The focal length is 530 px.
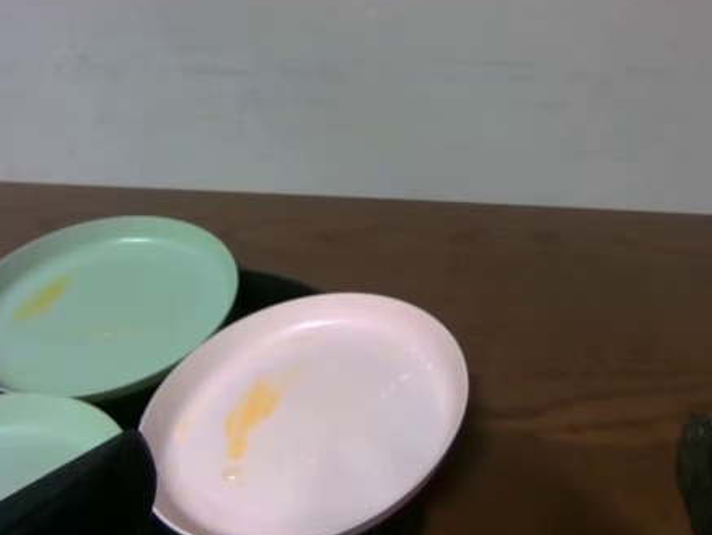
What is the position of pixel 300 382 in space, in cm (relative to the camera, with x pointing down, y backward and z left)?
(7.2, -33.6, 3.4)

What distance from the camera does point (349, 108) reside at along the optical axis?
56.5cm

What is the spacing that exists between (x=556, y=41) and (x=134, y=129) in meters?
0.466

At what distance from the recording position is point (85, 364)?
1.203ft

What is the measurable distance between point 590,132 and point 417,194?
19.5cm

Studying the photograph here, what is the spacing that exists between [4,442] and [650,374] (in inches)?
15.96

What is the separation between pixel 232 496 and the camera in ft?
0.900

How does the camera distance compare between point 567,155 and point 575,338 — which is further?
point 567,155

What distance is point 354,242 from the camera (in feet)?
1.723

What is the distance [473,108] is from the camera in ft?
1.773

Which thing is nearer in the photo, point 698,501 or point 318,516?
point 698,501

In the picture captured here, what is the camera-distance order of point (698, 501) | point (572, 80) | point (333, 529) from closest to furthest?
1. point (698, 501)
2. point (333, 529)
3. point (572, 80)

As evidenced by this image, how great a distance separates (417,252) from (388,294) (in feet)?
0.256

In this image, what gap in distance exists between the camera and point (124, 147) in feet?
2.087

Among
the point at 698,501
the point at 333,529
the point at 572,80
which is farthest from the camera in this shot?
the point at 572,80

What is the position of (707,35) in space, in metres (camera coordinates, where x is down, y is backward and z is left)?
(-0.217, -0.465, -0.328)

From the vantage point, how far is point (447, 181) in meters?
0.586

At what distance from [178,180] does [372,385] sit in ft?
1.403

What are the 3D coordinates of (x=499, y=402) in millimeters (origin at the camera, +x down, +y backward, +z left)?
(86, -331, -92)

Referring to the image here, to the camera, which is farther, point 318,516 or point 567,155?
point 567,155

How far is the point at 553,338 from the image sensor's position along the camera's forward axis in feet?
1.256

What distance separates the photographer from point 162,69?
0.580m

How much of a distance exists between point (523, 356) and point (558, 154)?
10.79 inches
